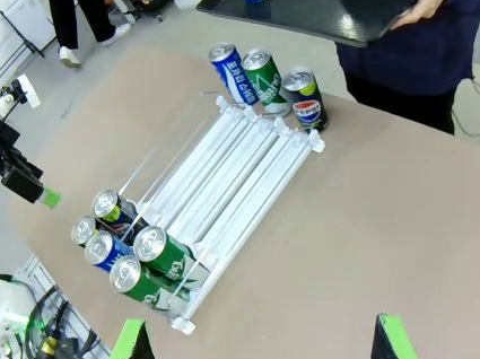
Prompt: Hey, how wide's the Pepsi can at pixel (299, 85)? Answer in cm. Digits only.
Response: 4.5

